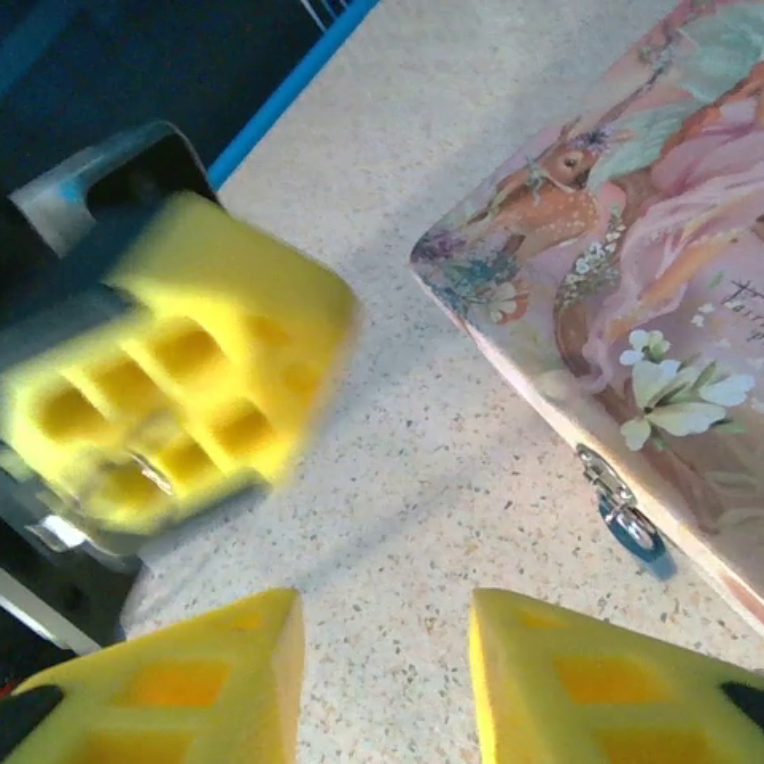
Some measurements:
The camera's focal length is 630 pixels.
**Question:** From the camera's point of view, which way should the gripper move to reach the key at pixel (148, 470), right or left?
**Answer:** Left

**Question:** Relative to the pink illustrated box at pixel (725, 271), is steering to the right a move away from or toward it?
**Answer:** Toward

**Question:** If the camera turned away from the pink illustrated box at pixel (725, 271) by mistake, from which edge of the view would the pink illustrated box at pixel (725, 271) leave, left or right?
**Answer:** Right

